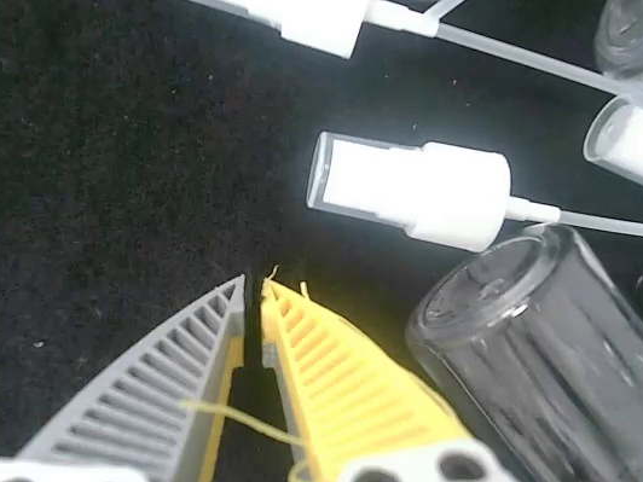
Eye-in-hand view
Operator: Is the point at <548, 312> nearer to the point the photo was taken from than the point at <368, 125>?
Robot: yes
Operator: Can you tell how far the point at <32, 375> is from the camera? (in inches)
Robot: around 5.0 in
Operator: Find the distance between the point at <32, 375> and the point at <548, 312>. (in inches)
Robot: around 4.4 in
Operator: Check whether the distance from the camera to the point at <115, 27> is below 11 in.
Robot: yes
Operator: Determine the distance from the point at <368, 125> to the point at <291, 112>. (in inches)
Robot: around 0.7 in
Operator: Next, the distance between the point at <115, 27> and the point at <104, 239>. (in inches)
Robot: around 2.0 in
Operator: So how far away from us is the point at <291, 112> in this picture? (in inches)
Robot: around 5.2 in
